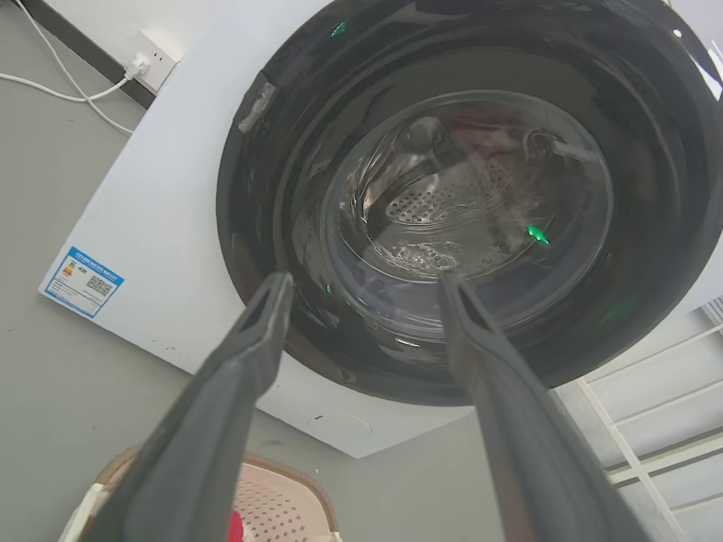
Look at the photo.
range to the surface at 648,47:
25.7 cm
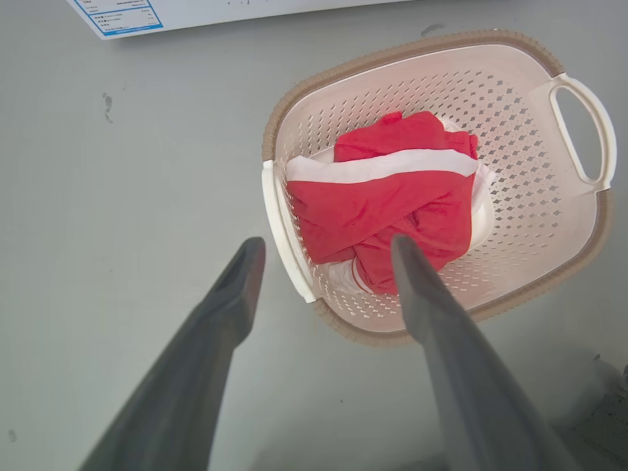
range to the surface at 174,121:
42.6 cm
